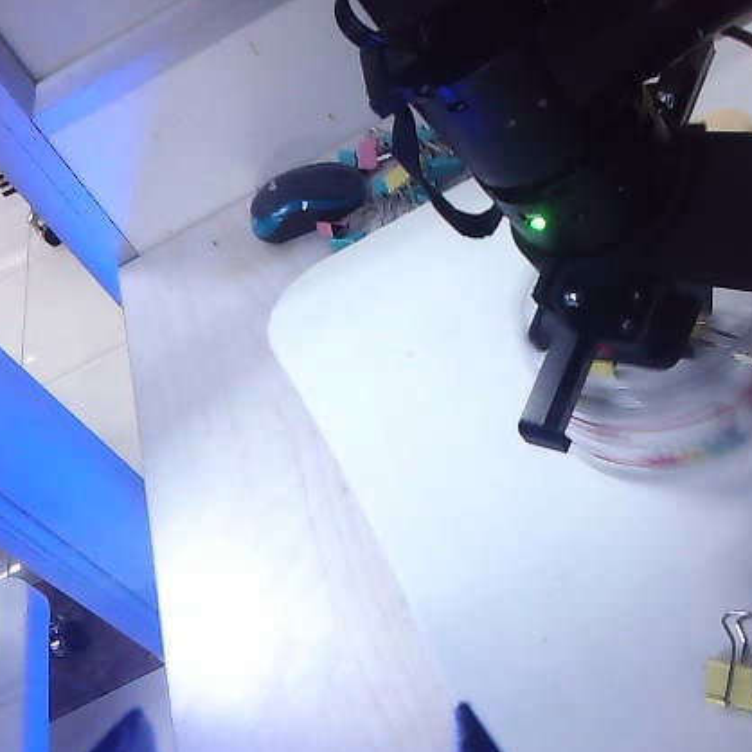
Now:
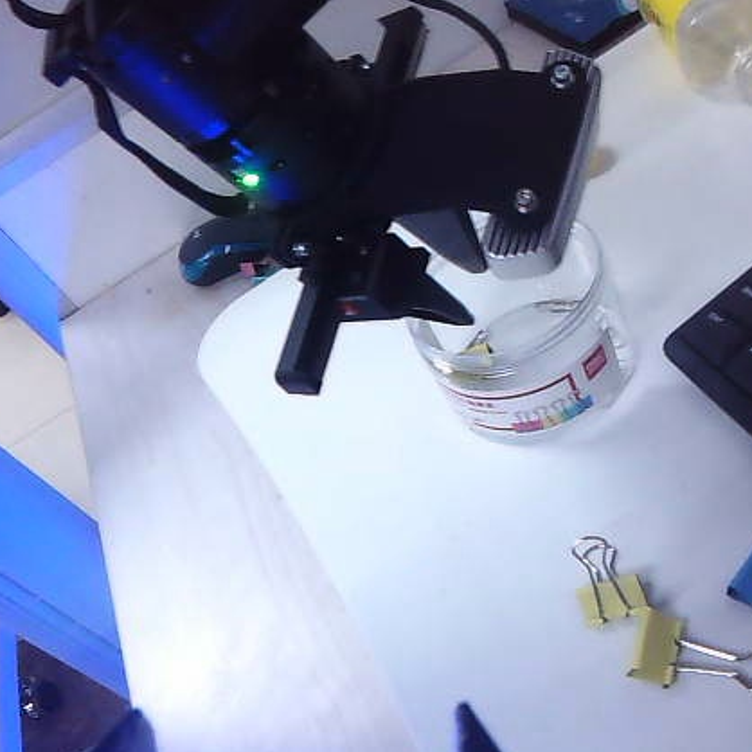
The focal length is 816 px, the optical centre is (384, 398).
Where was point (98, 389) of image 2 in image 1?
[154, 345]
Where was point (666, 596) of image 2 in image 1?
out of view
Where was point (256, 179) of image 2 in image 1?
moved
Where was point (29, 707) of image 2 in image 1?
[56, 645]
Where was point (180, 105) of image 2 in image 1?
moved
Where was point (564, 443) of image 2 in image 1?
[700, 480]
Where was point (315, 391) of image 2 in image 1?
moved
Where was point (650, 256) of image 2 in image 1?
out of view
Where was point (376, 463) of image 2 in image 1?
[469, 474]
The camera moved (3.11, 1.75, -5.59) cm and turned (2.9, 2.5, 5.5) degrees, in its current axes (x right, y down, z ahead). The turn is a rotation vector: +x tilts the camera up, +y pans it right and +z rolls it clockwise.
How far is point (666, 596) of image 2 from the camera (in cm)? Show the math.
Same point in image 1: out of view, so can't triangulate
Depth by eye ≈ 33.2 cm
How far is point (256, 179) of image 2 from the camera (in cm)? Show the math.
Same point in image 1: it moved, so can't triangulate
Depth by eye ≈ 27.5 cm
